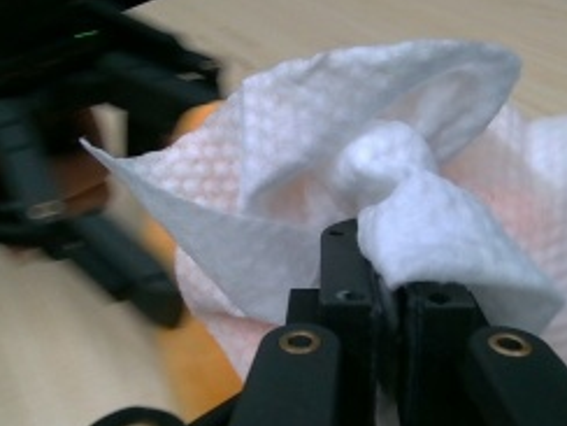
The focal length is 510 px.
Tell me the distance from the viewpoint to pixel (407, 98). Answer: About 0.094 meters.
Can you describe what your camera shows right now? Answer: A black gripper in the foreground is pinching a crumpled, textured white tissue or wipe, parts of which look pinkish. Behind it on the left are a blurry black mechanical device, which looks like another robot arm, and an orange object. A light wood-look surface fills the background.
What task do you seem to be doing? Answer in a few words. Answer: Handling a tissue or wipe
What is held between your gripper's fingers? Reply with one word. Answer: Tissue
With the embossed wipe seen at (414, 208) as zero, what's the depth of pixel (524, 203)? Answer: About 0.030 meters.
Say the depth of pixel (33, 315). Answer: About 0.276 meters.
